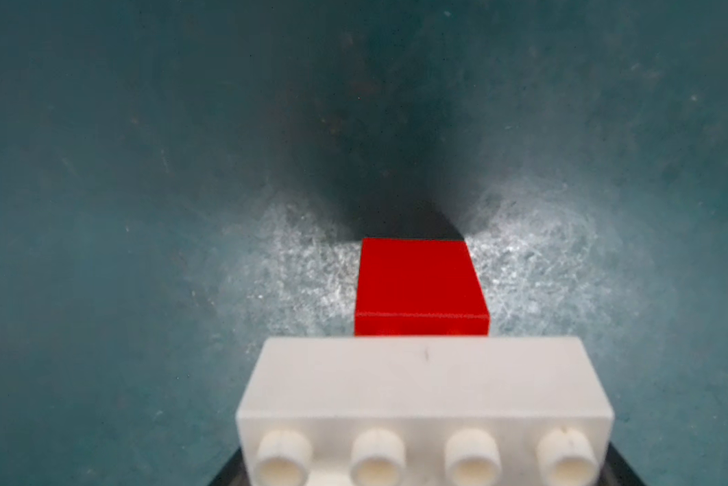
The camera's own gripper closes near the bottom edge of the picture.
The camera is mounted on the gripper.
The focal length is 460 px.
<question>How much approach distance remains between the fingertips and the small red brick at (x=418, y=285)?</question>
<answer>The small red brick at (x=418, y=285): 1.3 in.</answer>
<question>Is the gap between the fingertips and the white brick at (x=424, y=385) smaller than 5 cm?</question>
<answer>Yep</answer>
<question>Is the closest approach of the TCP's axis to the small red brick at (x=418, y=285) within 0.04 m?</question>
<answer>Yep</answer>
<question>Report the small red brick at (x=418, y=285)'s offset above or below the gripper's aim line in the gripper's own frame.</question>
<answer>It's 0.9 in up in the gripper's frame.</answer>
